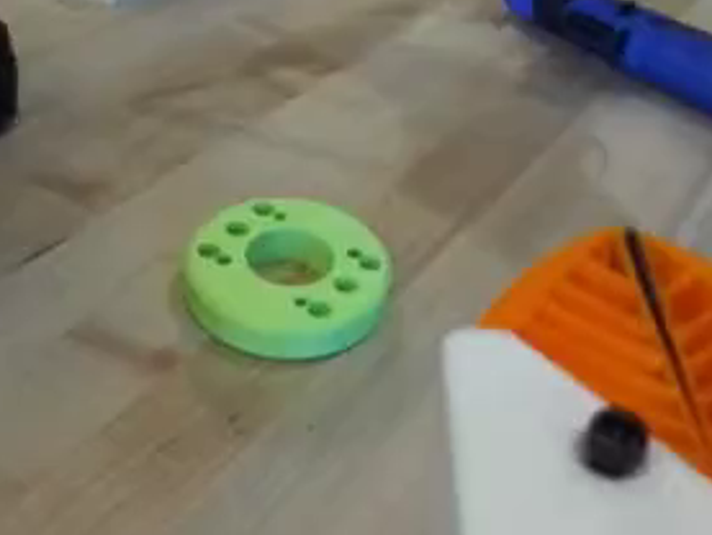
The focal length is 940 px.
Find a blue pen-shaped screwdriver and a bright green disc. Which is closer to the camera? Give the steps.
Blue pen-shaped screwdriver: at (674, 57), depth ≈ 59.0 cm
Bright green disc: at (286, 271), depth ≈ 41.8 cm
Compare the depths: 41.8 < 59.0
Closer to the camera: bright green disc
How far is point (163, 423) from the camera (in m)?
0.349
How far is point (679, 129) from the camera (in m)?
0.586
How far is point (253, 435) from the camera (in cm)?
35.0
